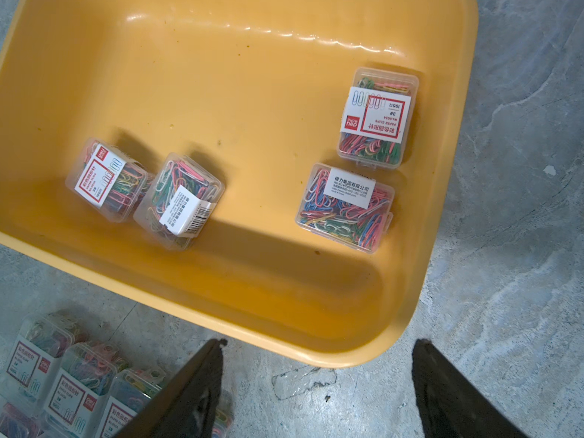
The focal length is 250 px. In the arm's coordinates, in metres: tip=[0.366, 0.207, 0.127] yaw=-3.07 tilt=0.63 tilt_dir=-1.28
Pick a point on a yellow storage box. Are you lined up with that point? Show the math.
Yellow storage box: pixel (220, 87)
Where the gripper would land if lowered straight down: (336, 301)
Error right in the image ~ -0.112 m
Error up in the image ~ 0.185 m
Image right, in the arm's axes = (cos(yaw), sin(yaw)) = (cos(-3.07), sin(-3.07)) = (-0.997, -0.072)
Image up, in the arm's axes = (-sin(yaw), cos(yaw)) = (0.072, -0.997)
Move = error right * image right + error up * image up = -0.112 * (-0.997, -0.072) + 0.185 * (0.072, -0.997) = (0.125, -0.176) m
Goal = tip + move = (0.366, 0.207) + (0.125, -0.176) = (0.491, 0.031) m
Distance to move = sqrt(0.125**2 + (-0.176)**2) = 0.216 m
Lined up (within 0.02 m)? 0.216 >= 0.02, so no
